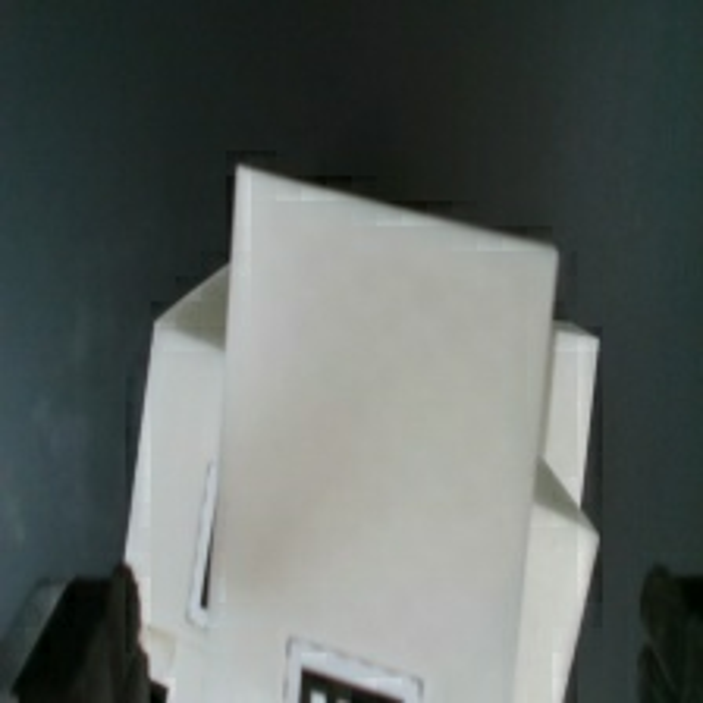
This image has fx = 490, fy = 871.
**Question:** Does pixel (26, 563) appear deeper in the image than the cabinet near (378, 378)?
**Answer:** yes

**Question:** Would you say pixel (243, 469) is behind pixel (17, 243), depth-wise, from the camera's view?
**Answer:** no

**Question:** What's the camera depth reading for pixel (481, 601), in centimetres? No need to be exact. Write numbers in words.
**Answer:** eleven centimetres

**Question:** Which object lies further away from the lens, pixel (155, 425) or pixel (64, 337)?
**Answer:** pixel (64, 337)

